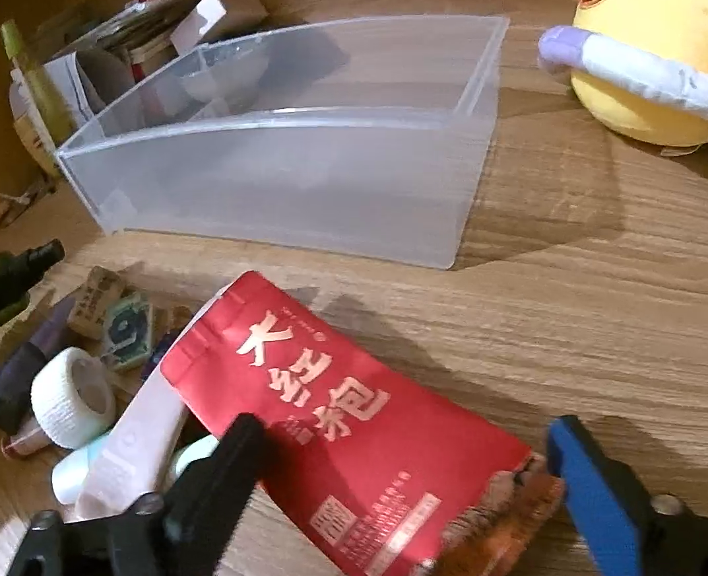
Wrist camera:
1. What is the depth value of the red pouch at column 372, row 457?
96 mm
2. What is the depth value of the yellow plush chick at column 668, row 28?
127 mm
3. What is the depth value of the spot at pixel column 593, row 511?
67 mm
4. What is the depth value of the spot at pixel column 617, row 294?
145 mm
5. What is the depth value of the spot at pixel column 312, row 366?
117 mm
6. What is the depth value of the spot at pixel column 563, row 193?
192 mm
